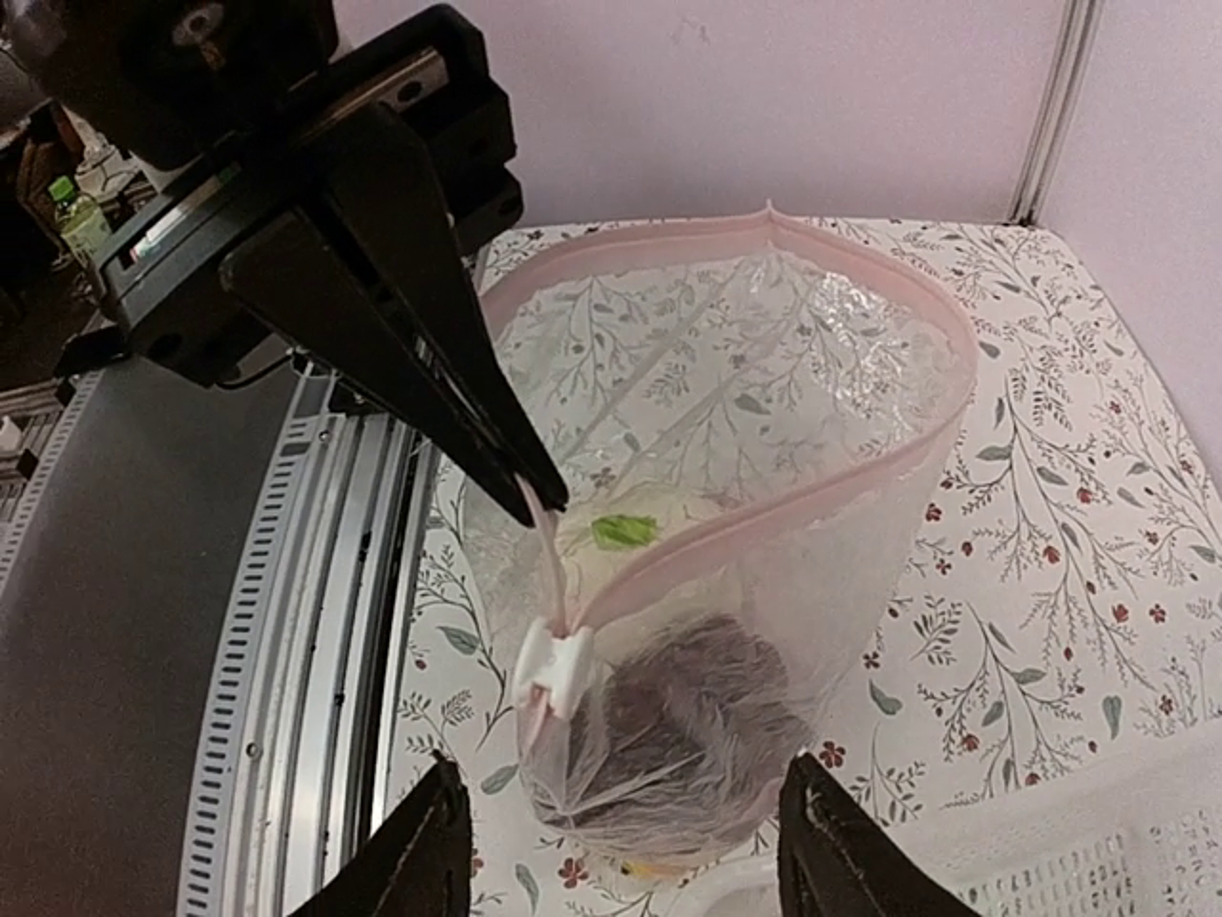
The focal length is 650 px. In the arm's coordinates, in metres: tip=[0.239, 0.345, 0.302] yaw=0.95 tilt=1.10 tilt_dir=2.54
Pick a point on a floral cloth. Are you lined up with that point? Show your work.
Floral cloth: at (1051, 631)
Going straight down, the gripper lands at: (652, 858)
Offset right in the picture ~ 0.289 m
Offset up in the picture ~ 0.111 m
Picture right, in the arm's axes = (cos(yaw), sin(yaw)) = (cos(0.95), sin(0.95)) = (0.582, 0.813)
Picture up, in the arm's axes = (-sin(yaw), cos(yaw)) = (-0.813, 0.582)
Move = offset right * picture right + offset up * picture up = 0.289 * (0.582, 0.813) + 0.111 * (-0.813, 0.582) = (0.078, 0.300) m
Goal = tip + move = (0.239, 0.345) + (0.078, 0.300) = (0.317, 0.645) m
Distance to move = sqrt(0.078**2 + 0.300**2) = 0.310 m
Lined up (within 0.02 m)? 0.310 >= 0.02, so no
